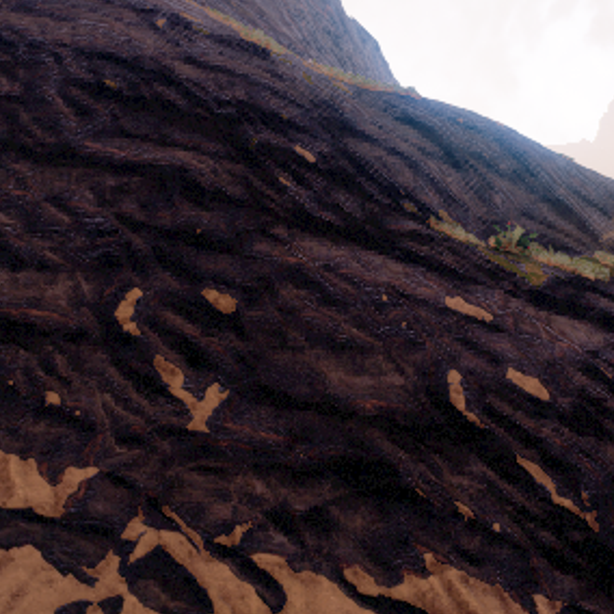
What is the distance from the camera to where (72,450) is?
4.85 m

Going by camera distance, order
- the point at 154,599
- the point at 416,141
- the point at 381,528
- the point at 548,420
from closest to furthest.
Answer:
the point at 154,599
the point at 381,528
the point at 548,420
the point at 416,141

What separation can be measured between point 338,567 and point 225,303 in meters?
2.88

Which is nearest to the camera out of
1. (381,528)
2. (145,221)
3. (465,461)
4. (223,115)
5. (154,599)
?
(154,599)

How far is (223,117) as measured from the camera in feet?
32.4

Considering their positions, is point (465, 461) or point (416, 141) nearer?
point (465, 461)

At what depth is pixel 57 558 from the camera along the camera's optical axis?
409 centimetres

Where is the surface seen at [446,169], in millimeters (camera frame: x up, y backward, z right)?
(2434, -11790, 2455)

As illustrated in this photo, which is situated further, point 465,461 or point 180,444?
point 465,461

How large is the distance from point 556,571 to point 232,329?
316cm

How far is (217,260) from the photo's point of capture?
23.7ft

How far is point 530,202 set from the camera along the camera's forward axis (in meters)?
12.3

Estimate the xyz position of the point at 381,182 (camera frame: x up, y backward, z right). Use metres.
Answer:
(1.89, -10.17, 1.13)

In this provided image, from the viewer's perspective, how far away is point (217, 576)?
13.9ft

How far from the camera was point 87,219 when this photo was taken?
24.1ft

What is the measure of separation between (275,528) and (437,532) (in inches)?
43.7

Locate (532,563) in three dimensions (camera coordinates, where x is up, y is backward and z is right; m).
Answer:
(-1.63, -4.92, 1.51)

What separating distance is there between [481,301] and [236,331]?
289cm

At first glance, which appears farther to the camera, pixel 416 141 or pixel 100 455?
pixel 416 141

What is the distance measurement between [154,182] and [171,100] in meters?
2.32

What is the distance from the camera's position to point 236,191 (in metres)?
8.33

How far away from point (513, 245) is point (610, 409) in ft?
10.9

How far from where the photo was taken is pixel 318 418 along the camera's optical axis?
570 centimetres
